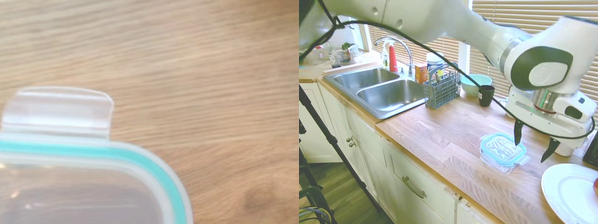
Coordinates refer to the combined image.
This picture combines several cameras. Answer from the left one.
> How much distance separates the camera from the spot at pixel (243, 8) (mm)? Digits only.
255
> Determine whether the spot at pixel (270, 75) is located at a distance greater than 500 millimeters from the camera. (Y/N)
N
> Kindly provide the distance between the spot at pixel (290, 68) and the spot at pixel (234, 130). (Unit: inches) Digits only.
1.9
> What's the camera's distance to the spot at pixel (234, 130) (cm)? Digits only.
24.7
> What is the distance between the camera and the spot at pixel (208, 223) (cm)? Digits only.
24.3
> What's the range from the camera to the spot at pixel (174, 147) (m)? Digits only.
0.250
